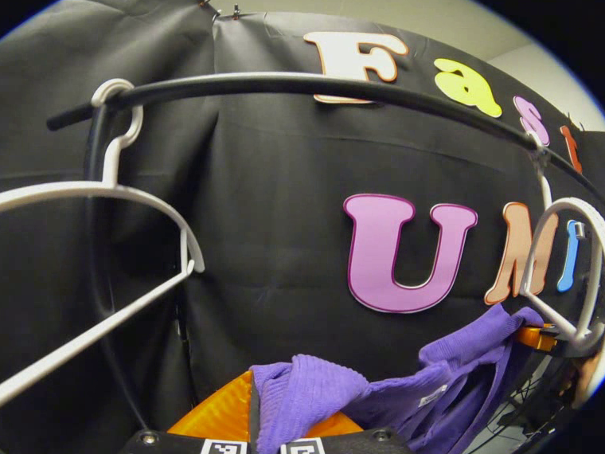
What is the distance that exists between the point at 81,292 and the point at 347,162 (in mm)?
528

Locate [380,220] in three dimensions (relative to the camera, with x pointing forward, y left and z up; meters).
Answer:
(0.518, -0.163, 0.019)

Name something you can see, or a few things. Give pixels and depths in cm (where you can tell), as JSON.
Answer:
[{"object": "purple garment", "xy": [391, 398]}, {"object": "rail", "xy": [311, 85], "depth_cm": 13.5}]

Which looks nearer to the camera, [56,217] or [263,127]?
[56,217]

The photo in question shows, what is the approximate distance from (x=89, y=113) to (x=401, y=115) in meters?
0.588

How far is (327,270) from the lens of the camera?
51.4 cm

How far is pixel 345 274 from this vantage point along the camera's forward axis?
1.703ft

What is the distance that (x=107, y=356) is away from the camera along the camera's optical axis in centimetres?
11.7

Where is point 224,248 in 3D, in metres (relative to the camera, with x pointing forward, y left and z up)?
(0.480, 0.152, -0.046)

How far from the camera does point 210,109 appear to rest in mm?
457

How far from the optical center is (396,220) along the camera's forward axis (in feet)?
1.699

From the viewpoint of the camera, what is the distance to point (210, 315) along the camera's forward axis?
48.1 cm

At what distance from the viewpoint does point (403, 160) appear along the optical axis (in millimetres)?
517

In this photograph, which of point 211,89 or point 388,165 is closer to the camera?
point 211,89

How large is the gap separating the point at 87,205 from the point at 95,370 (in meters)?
0.297

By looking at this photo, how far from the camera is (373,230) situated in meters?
0.519

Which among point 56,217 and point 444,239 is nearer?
point 56,217

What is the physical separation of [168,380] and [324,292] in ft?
1.346
